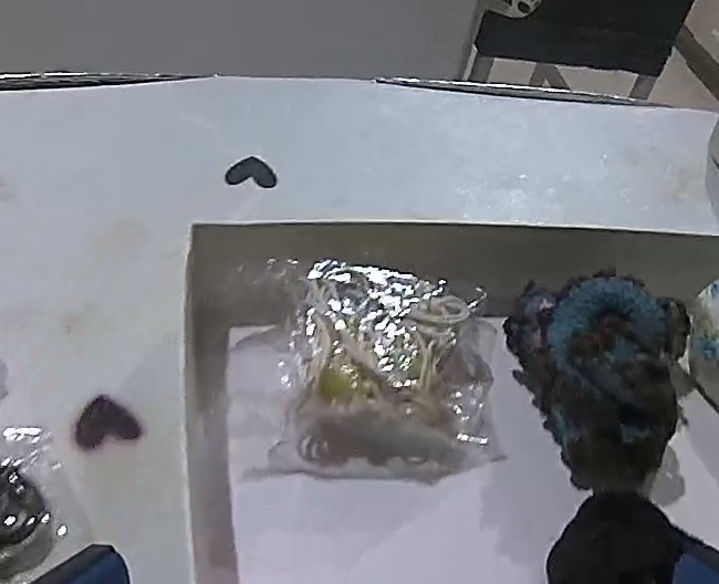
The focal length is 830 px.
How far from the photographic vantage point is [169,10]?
3.539ft

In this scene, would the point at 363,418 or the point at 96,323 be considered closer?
the point at 363,418

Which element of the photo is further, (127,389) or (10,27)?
(10,27)

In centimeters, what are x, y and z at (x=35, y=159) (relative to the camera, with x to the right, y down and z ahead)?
(-17.7, -7.4, 42.5)

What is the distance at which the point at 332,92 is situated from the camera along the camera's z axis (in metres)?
0.51

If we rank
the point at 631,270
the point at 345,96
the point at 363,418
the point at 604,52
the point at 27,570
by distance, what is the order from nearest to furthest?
1. the point at 27,570
2. the point at 363,418
3. the point at 631,270
4. the point at 345,96
5. the point at 604,52

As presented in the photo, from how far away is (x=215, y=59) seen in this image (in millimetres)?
1150

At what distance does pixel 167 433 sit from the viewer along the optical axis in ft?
1.06

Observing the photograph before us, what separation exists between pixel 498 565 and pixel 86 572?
0.22 meters

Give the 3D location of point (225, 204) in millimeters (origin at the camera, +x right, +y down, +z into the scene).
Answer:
(-70, -46, 424)

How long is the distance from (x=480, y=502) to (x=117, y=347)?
0.17m

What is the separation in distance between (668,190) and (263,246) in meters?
0.29

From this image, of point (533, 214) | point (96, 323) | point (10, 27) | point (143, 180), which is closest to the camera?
point (96, 323)

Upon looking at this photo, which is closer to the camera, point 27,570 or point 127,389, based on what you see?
point 27,570

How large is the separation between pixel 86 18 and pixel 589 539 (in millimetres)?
1017

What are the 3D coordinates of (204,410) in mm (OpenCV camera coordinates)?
(-64, 48, 332)

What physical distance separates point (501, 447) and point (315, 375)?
0.09 metres

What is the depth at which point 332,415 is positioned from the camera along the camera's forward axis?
310 millimetres

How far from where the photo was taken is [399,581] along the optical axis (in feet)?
0.96

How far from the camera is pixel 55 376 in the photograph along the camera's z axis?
0.33 meters

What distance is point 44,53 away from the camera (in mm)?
1079

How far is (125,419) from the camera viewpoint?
1.067ft

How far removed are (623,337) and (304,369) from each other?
133mm
